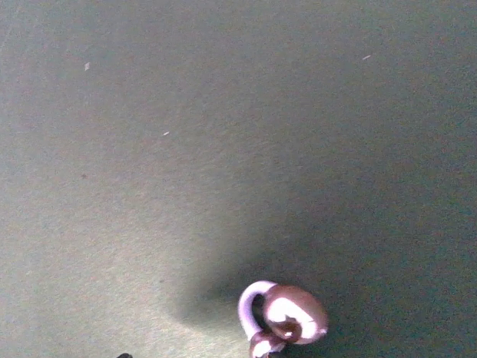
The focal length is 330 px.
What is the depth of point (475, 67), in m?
0.092
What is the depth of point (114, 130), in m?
0.142
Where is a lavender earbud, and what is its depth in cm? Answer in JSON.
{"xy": [296, 316], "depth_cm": 10.1}
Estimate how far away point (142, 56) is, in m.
0.137
